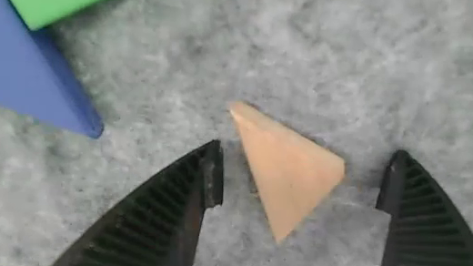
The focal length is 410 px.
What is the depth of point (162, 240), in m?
0.088
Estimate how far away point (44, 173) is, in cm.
12.7
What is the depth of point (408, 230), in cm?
9.0
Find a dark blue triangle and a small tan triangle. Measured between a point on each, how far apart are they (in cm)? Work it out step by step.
Dark blue triangle: at (7, 65), depth ~ 10.0 cm
Small tan triangle: at (296, 172), depth ~ 11.4 cm
Gap in the image plane ~ 7.7 cm
Depth gap = 11.4 - 10.0 = 1.4 cm
Total distance = sqrt(gap in the image plane**2 + depth gap**2) = sqrt(7.7**2 + 1.4**2) = 7.8 cm
